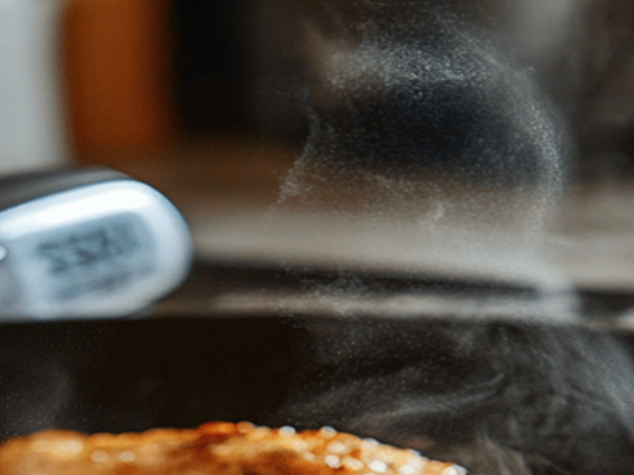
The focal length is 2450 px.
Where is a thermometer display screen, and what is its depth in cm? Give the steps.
Position in the image: (94, 256)
Endpoints: (35, 269), (149, 243)
Size in the image = √((149 − 35)² + (269 − 243)²) = 117 px
True size ≈ 2.8 cm
Distance = focal length × true size ÷ size in the image = 2450 × 2.8 ÷ 117 = 58.6 cm
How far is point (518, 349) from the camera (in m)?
0.539
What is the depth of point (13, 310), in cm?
57.5
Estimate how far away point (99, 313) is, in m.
0.573
